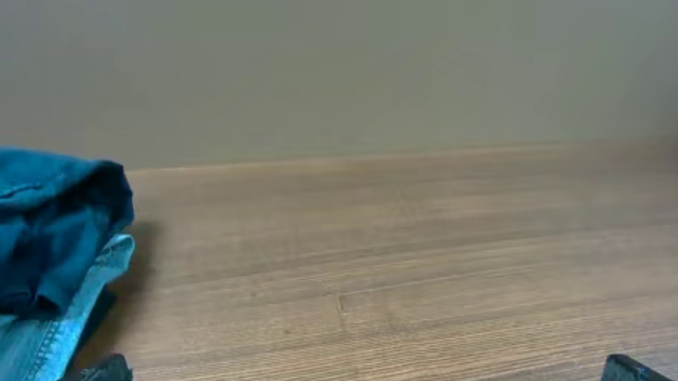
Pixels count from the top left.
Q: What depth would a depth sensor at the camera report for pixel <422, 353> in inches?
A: 12.9 in.
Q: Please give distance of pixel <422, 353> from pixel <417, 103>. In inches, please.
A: 14.7 in.
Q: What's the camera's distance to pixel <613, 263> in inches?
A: 16.6 in.
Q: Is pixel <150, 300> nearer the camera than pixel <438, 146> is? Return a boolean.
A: True
